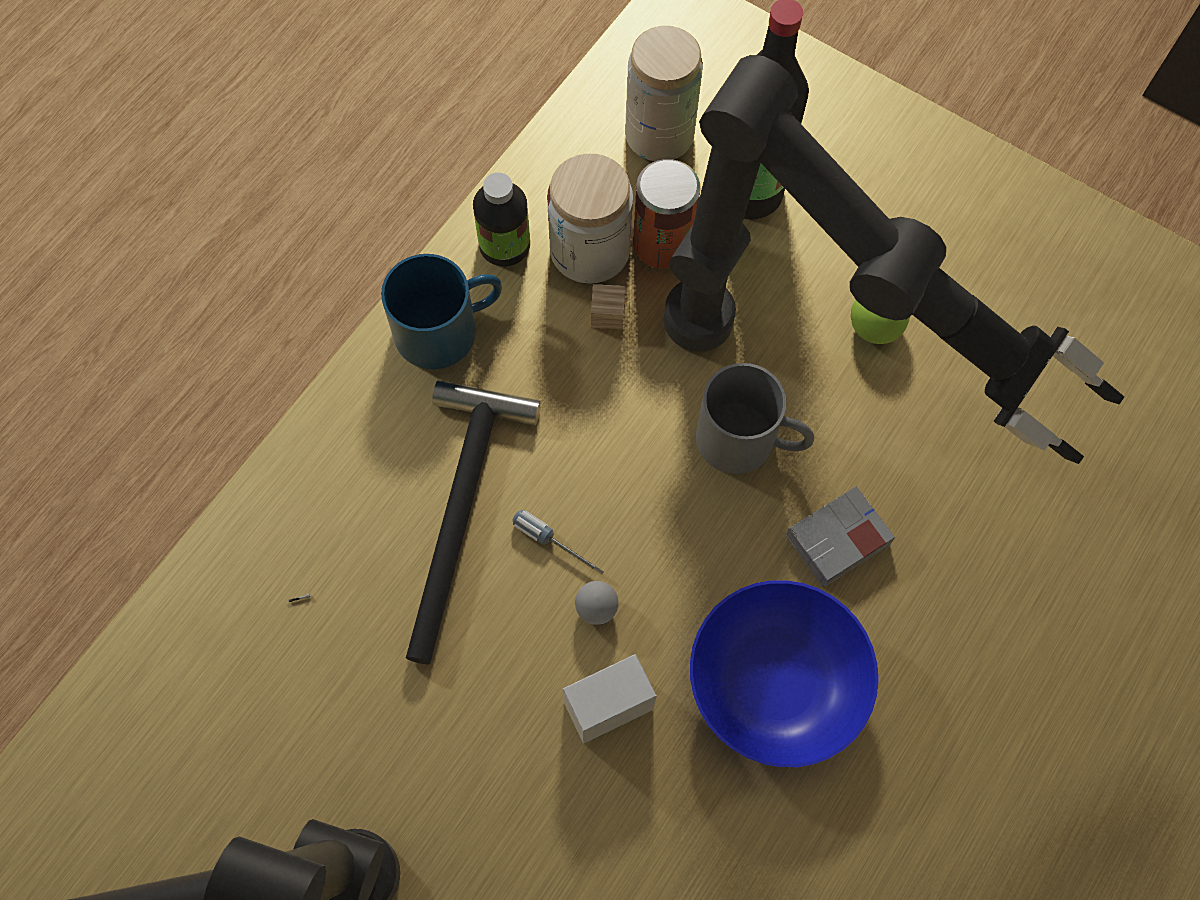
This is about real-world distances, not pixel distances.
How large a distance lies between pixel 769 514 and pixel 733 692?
0.189 m

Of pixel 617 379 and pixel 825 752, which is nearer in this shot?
pixel 825 752

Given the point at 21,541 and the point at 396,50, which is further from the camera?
the point at 396,50

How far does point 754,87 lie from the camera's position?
3.448ft

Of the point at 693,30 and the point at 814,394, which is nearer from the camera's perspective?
the point at 814,394

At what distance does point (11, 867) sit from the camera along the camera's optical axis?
1233 mm

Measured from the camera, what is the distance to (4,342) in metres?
2.146

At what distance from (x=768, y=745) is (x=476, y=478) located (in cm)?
39.2

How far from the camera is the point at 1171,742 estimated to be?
4.209 feet

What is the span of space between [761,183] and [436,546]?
51.7 cm

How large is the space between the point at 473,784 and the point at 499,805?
0.032 m

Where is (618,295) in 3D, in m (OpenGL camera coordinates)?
(0.020, 0.164, -1.416)

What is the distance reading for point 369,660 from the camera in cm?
130.6

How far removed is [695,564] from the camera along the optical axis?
1.344 meters

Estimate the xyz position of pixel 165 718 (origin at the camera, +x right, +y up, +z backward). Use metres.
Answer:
(-0.419, -0.259, -1.284)

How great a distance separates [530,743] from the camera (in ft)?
4.192

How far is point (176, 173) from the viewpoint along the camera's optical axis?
7.428ft
